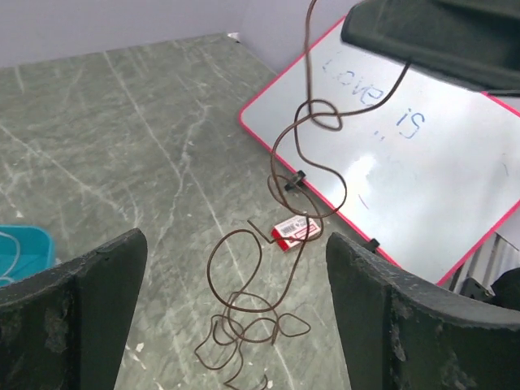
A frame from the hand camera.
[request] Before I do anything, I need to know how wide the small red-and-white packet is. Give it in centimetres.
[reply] ~3.7 centimetres
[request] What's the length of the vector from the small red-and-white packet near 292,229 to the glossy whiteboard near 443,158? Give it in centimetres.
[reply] ~25.3 centimetres
